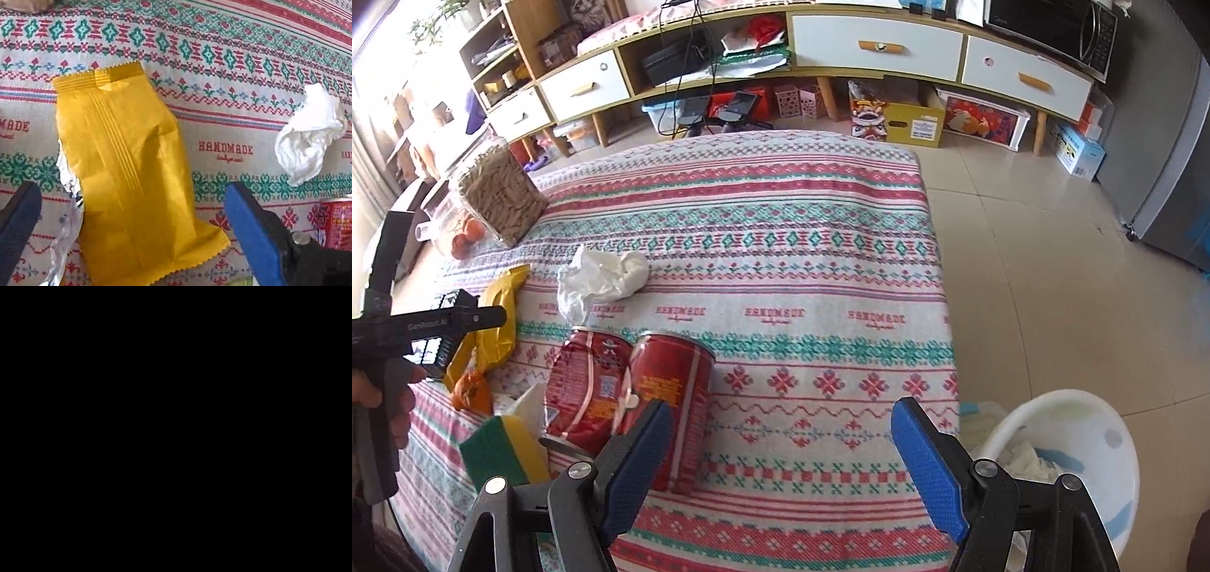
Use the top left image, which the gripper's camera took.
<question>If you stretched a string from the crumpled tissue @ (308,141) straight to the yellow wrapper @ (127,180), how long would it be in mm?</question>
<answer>~120 mm.</answer>
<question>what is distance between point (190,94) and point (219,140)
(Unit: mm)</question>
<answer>~35 mm.</answer>
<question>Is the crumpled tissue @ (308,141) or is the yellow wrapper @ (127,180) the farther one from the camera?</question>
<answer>The crumpled tissue.</answer>
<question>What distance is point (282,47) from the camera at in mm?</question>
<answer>~207 mm.</answer>
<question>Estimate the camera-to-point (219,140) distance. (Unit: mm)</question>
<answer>~168 mm.</answer>
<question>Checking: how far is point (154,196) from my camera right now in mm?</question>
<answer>~123 mm.</answer>
